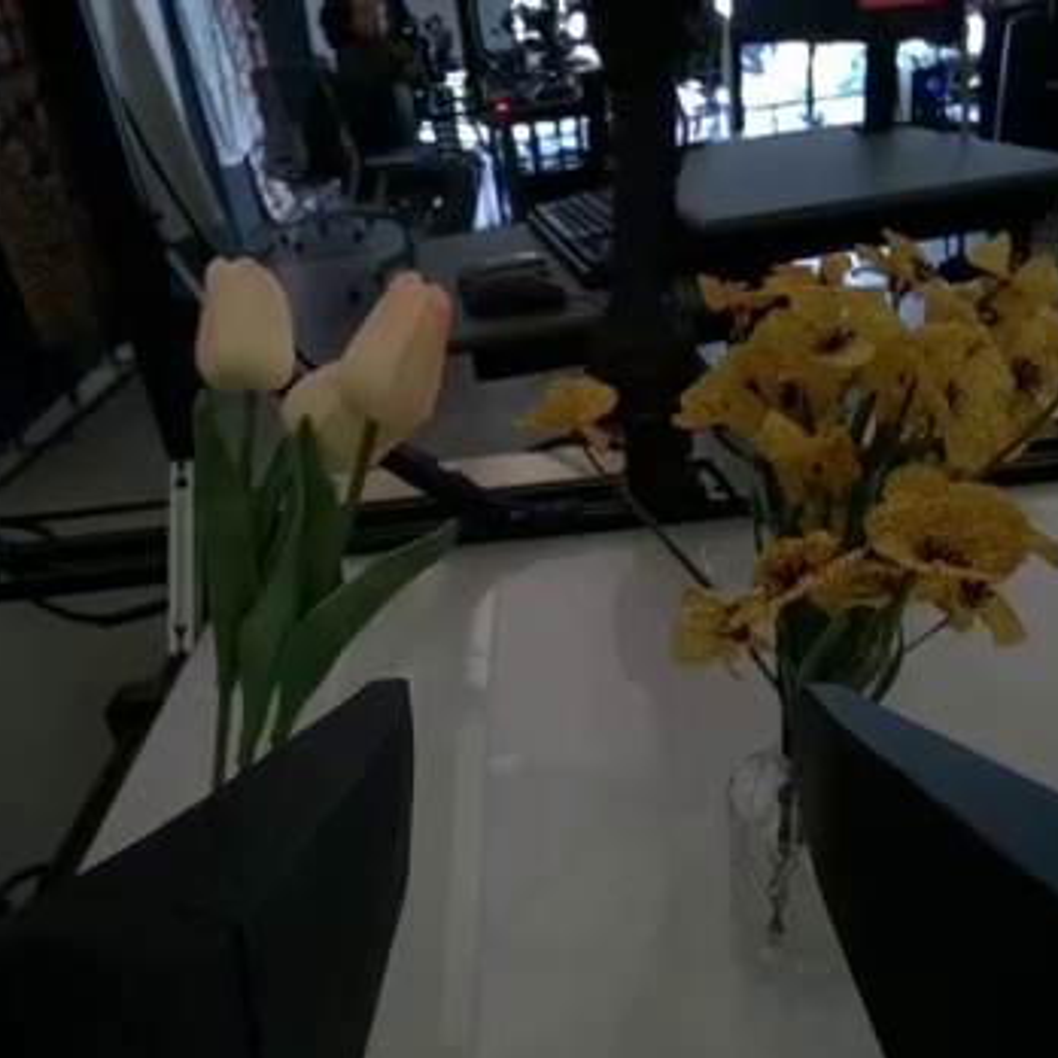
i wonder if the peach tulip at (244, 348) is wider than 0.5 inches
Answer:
yes
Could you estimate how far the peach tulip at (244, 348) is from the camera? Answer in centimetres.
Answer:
32.1 centimetres
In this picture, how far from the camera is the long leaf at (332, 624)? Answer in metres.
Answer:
0.318 metres
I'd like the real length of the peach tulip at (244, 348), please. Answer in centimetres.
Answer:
4.5 centimetres
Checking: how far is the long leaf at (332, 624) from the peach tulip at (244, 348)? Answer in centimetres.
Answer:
9.5 centimetres
